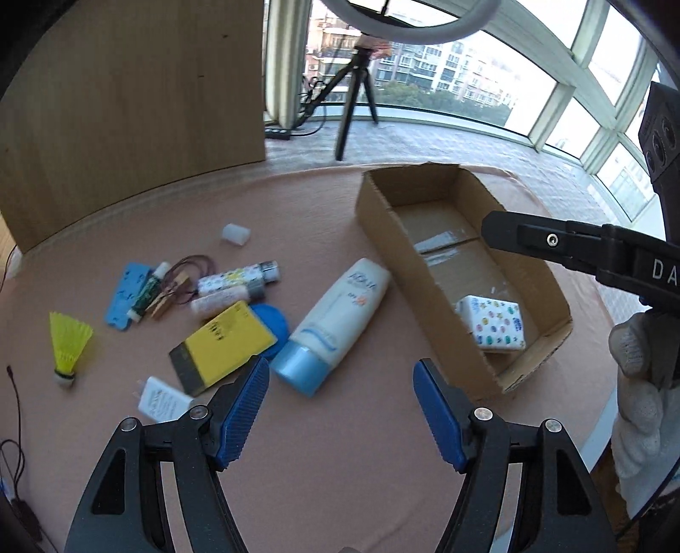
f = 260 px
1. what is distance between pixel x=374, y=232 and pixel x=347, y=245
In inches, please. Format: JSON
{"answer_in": 1.3}
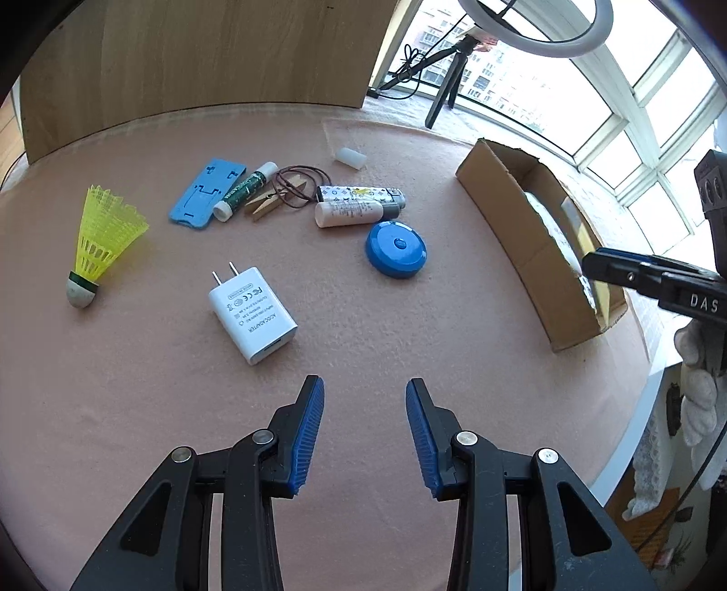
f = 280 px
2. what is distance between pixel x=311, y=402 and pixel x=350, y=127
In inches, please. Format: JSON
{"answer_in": 12.9}
